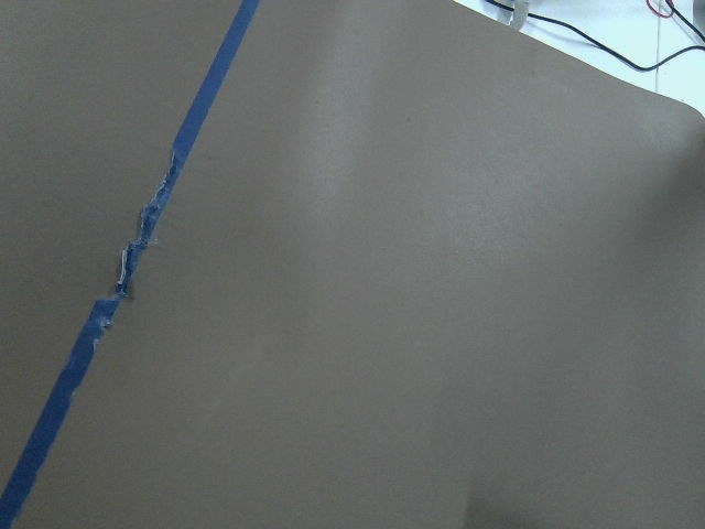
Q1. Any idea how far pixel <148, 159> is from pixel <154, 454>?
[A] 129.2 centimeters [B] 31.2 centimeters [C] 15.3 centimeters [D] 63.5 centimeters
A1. C

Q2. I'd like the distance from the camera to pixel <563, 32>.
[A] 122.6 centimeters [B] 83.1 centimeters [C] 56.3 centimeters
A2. C

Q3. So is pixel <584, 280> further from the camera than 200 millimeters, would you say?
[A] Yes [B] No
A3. A

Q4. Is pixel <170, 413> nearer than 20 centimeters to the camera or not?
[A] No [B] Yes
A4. A

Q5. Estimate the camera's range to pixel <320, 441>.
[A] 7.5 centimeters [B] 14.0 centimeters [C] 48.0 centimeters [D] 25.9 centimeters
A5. D

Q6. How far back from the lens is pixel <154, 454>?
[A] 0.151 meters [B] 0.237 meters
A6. B

